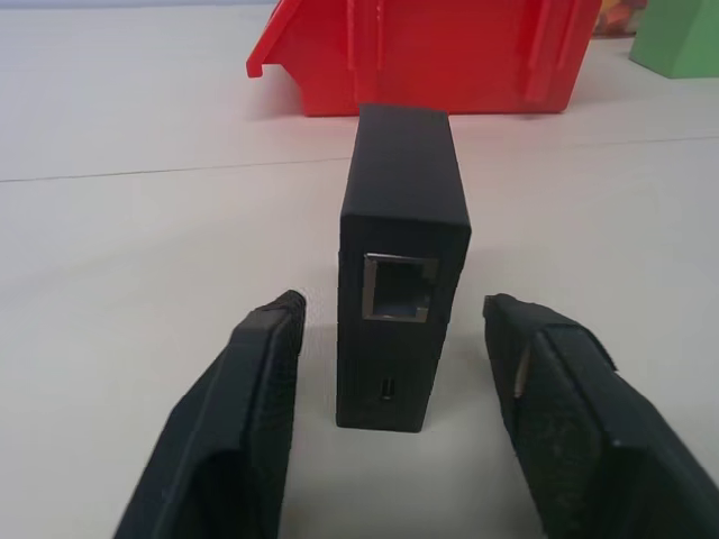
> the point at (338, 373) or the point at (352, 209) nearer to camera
the point at (352, 209)
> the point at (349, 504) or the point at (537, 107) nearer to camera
the point at (349, 504)
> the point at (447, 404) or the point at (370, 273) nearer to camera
the point at (370, 273)
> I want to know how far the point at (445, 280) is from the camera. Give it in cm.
7.7 cm
